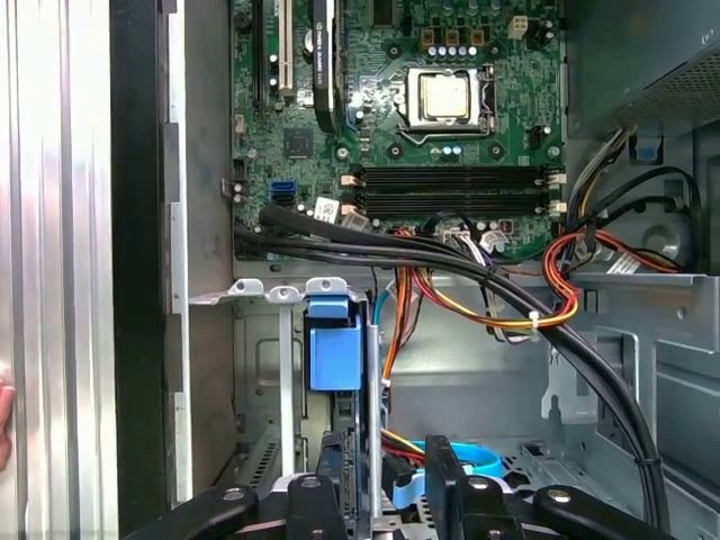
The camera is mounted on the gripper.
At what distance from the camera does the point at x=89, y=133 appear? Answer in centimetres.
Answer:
34.0
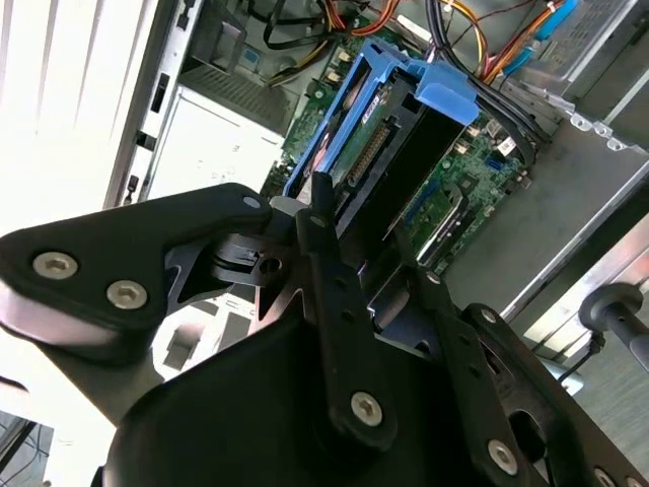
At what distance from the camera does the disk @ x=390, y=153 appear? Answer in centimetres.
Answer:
13.0
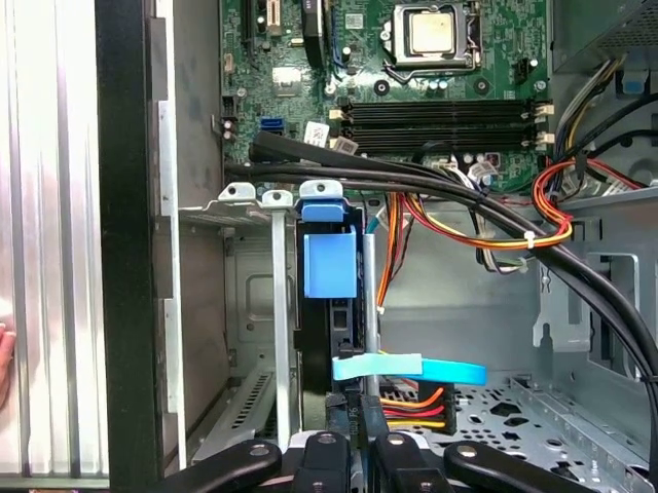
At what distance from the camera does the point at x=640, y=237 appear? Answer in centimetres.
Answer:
21.6
